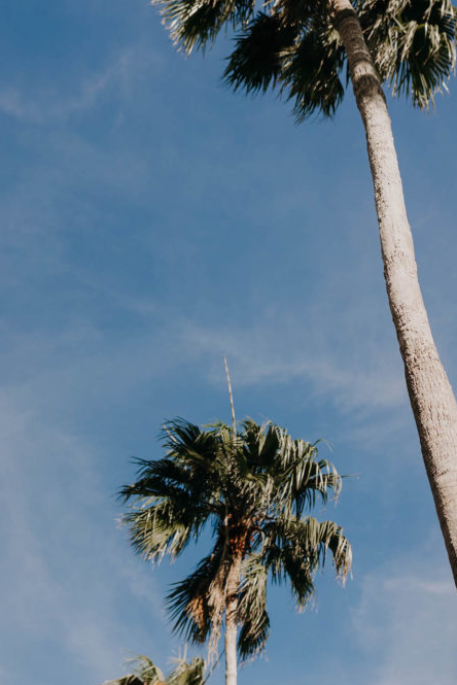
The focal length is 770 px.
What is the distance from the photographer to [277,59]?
10347 mm

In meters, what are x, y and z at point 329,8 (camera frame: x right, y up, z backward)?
(1.17, 3.83, -9.05)

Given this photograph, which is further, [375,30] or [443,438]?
[375,30]

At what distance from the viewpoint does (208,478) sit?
12298 mm

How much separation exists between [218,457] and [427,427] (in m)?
7.49

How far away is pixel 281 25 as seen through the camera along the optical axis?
1008 centimetres

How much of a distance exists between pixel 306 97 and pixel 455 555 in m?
7.64

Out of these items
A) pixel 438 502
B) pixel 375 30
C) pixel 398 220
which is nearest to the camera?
pixel 438 502

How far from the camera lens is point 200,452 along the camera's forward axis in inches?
485

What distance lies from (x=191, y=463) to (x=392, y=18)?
700 centimetres

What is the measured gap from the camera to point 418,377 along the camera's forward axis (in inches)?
210

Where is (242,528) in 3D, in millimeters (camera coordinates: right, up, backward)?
(214, -2880, -11847)

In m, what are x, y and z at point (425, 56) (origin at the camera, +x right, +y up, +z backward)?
(2.42, 3.51, -9.64)

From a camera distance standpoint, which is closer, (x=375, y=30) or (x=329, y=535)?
(x=375, y=30)

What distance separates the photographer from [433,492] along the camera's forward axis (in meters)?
4.73

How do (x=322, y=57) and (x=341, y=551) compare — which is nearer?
(x=322, y=57)

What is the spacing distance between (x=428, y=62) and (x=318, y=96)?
1.51m

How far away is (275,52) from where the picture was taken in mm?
10358

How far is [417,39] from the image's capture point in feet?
31.6

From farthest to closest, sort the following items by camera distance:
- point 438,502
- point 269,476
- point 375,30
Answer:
point 269,476
point 375,30
point 438,502

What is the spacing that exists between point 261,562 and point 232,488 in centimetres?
124

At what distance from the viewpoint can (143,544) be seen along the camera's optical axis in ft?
40.4

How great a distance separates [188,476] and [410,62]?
6891 mm
